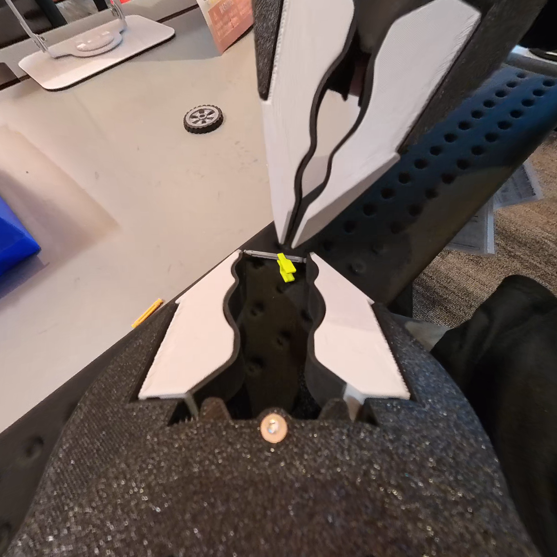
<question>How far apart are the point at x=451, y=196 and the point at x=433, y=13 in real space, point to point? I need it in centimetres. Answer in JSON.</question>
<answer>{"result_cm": 12.6}</answer>
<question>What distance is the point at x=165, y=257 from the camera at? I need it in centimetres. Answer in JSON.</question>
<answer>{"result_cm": 19.2}</answer>
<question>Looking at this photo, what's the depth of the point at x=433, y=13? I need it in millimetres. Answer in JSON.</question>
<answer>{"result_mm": 73}</answer>
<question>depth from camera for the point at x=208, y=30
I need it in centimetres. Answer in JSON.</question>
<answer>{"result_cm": 39.3}</answer>
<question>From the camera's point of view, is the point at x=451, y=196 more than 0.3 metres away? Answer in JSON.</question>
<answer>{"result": false}</answer>
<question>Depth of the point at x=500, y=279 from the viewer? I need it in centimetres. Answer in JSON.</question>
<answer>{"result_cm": 98.7}</answer>
